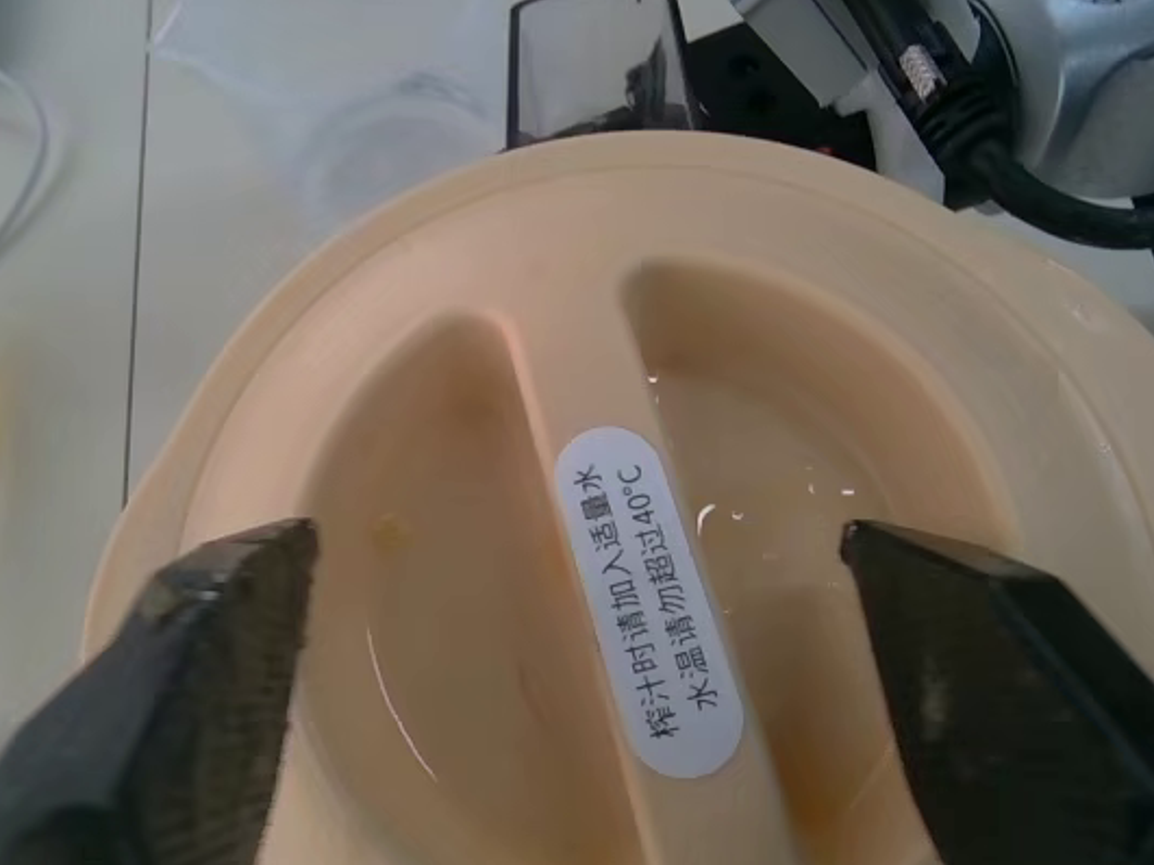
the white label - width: 0.5 inches
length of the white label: 1.6 inches
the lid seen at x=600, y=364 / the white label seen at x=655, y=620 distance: 1.4 inches
